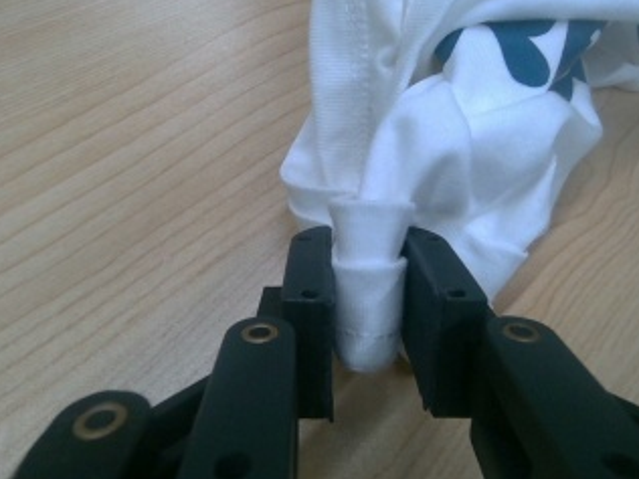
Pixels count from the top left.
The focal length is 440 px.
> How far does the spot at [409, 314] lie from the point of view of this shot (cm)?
Roughly 8.4 cm.
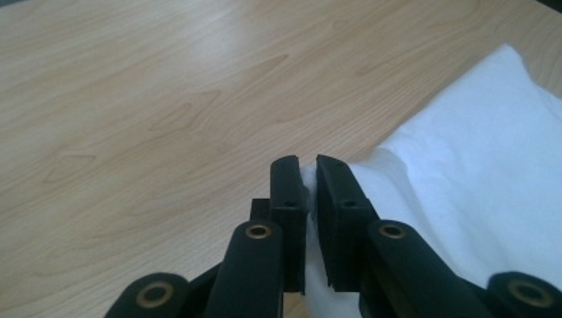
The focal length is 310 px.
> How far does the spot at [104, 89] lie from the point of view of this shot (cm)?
Roughly 23.0 cm.
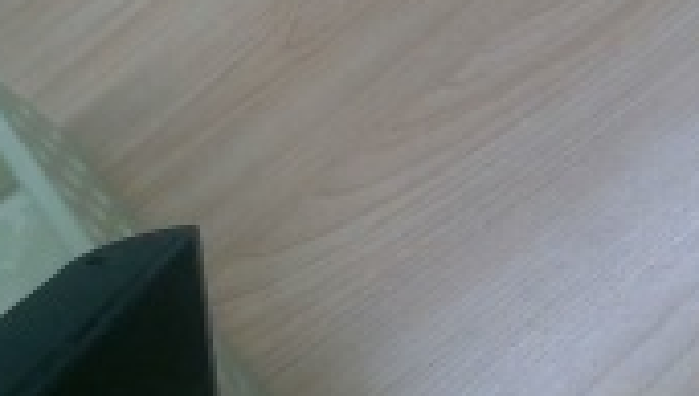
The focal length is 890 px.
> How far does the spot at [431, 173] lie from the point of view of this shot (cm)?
Roughly 27.6 cm.
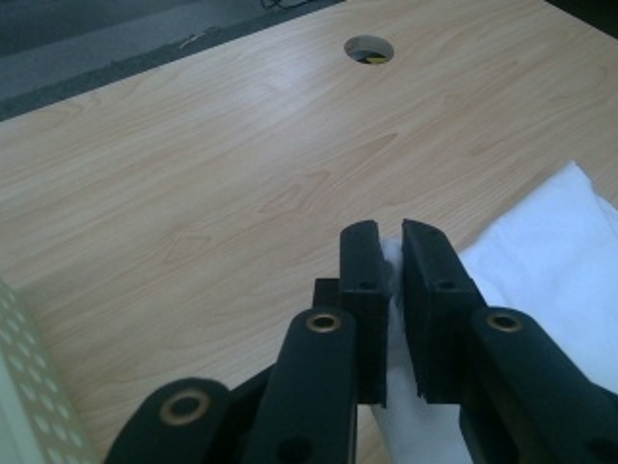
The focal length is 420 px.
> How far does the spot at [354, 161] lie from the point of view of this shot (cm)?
Roughly 32.3 cm.
